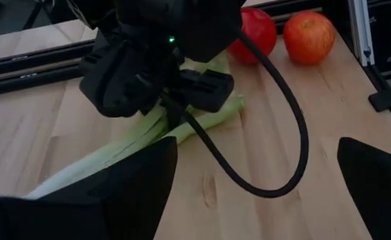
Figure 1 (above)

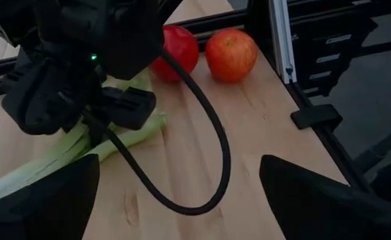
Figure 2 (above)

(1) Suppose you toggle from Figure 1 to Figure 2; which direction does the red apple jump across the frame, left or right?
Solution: left
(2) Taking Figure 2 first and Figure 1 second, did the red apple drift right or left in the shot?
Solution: right
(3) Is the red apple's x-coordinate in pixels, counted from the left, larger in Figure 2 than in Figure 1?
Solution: no
